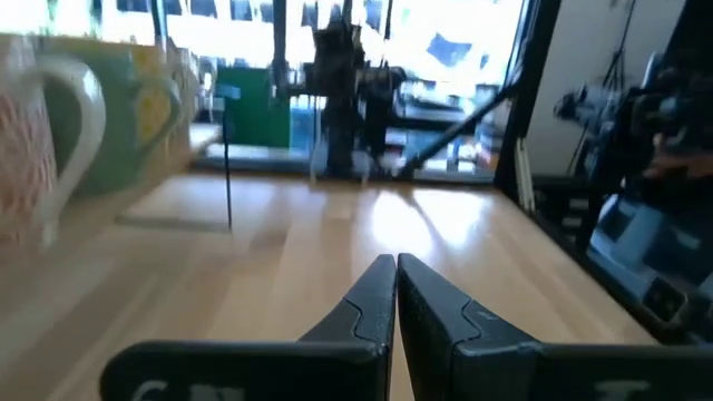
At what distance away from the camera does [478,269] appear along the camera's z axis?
0.492 meters

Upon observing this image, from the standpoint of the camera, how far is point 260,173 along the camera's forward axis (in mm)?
772

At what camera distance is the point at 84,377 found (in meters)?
0.293

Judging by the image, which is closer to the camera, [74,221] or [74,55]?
[74,221]

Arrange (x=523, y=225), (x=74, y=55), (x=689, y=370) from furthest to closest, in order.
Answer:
(x=523, y=225)
(x=74, y=55)
(x=689, y=370)

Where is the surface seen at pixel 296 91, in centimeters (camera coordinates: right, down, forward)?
(-10.0, -17.8, 57.1)

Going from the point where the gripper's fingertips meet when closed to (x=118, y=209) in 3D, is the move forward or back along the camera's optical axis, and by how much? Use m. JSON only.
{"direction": "forward", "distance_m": 0.152}

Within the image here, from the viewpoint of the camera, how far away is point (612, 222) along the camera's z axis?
1421mm

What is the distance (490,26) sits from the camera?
308.2cm

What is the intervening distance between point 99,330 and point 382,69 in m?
0.486

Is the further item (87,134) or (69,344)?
(69,344)

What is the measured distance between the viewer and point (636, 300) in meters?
0.432

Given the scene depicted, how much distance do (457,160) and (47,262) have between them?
75.9 centimetres

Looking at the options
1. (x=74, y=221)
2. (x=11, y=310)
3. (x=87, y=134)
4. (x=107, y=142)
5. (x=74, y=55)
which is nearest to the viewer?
(x=87, y=134)

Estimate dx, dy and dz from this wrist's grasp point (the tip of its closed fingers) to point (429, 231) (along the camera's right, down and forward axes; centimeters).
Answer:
(10.2, 2.4, 47.5)

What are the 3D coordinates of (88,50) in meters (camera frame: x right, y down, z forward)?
(-0.213, -0.121, 0.280)

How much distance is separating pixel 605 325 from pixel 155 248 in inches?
21.93

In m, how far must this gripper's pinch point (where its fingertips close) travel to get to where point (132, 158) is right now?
0.254

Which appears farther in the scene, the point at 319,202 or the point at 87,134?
the point at 319,202

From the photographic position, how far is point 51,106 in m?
0.222

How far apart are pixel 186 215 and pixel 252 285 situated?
0.222 metres

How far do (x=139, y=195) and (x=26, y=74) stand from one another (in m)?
0.140

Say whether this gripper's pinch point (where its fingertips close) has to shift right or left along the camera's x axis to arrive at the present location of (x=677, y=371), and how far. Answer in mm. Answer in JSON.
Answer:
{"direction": "right", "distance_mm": 21}

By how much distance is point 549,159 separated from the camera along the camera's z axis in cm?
328.4

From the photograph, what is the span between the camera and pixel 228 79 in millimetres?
2993

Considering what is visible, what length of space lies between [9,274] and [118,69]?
0.145 meters

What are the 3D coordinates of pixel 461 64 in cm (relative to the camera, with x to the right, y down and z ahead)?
(90.9, -125.4, 320.7)
